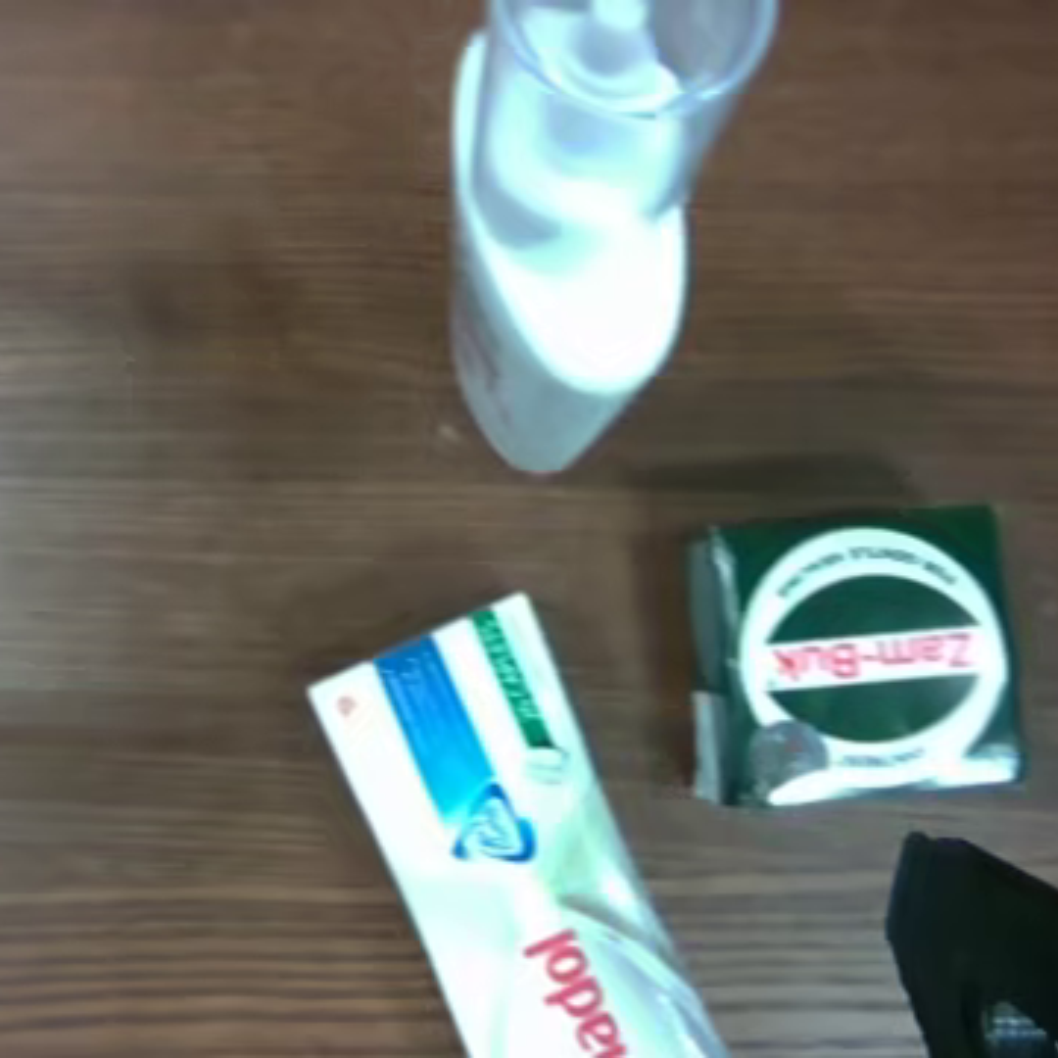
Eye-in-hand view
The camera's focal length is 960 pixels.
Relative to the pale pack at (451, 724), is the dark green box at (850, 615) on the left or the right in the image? Right
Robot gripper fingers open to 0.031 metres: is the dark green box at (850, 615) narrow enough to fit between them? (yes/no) No
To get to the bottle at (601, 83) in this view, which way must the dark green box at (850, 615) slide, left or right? Left
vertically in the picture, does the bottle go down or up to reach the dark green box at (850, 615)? Down
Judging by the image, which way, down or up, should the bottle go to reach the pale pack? Down
